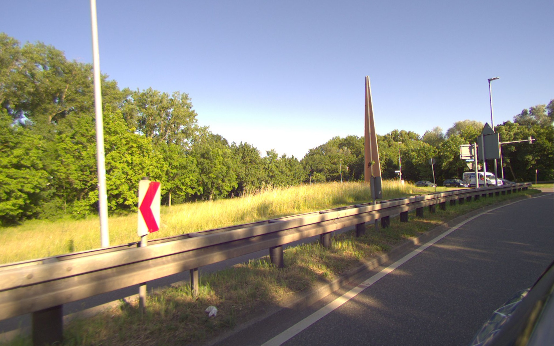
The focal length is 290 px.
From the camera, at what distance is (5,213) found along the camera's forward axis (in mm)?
30663

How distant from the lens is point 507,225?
26.7ft

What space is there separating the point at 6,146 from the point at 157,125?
1969 inches

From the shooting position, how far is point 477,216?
989cm

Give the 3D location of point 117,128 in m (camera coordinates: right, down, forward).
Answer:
(-20.92, -5.33, 38.31)

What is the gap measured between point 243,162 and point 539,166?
63.4m

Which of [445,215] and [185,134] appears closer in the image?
[445,215]

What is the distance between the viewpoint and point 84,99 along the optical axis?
57088 millimetres

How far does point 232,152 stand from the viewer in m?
66.4

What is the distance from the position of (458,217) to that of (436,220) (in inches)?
61.0

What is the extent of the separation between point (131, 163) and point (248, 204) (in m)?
38.2

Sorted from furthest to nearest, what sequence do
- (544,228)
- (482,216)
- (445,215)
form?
(482,216)
(445,215)
(544,228)

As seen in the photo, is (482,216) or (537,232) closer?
(537,232)

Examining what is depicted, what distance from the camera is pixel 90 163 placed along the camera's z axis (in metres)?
36.0

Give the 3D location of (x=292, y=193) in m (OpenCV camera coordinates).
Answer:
(1.08, 1.28, 16.28)

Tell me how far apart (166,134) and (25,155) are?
1583 inches

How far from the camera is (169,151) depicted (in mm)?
52180

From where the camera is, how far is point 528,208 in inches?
466

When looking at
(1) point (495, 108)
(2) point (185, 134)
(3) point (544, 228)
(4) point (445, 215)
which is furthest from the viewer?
(2) point (185, 134)

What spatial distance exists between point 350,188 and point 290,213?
25.5 ft

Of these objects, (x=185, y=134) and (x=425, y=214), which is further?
(x=185, y=134)

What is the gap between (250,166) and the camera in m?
73.7

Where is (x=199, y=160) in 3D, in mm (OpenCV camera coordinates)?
(-15307, -1795, 59679)
